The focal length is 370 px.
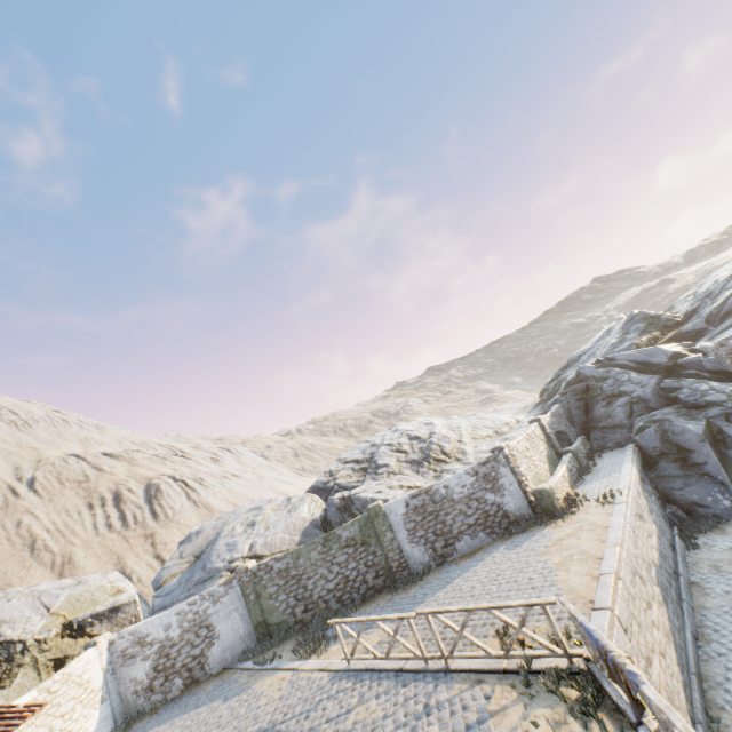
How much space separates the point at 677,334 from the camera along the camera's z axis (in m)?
23.9

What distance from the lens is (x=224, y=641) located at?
15.1 m

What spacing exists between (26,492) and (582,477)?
183 ft

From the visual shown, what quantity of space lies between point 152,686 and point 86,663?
263 cm

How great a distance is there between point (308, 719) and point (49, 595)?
51.1 feet

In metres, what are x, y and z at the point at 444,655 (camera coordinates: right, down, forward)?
(1.82, 6.72, 8.48)

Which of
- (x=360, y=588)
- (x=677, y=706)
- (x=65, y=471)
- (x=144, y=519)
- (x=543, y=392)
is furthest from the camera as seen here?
(x=65, y=471)

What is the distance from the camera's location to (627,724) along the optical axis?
5359 millimetres

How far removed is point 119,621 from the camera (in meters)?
16.0

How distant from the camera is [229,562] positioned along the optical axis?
57.1 ft

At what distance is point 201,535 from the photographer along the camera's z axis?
2211 cm

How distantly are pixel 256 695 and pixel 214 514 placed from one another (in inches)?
1315

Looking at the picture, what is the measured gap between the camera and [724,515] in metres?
15.1

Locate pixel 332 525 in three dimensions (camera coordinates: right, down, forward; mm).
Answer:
(-1713, 8099, 18578)

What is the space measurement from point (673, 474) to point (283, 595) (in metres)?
18.1

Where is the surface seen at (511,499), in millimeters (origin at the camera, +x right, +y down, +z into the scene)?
(6026, 5506, 15125)

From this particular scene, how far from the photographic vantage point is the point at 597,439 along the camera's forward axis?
21500mm

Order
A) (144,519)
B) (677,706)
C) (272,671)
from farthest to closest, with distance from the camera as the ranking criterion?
1. (144,519)
2. (272,671)
3. (677,706)

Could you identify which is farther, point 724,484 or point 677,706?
point 724,484

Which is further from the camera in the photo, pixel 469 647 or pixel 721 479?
pixel 721 479

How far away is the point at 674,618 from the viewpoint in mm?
10219

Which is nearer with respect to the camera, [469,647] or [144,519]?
[469,647]

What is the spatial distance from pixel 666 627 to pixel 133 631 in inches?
726
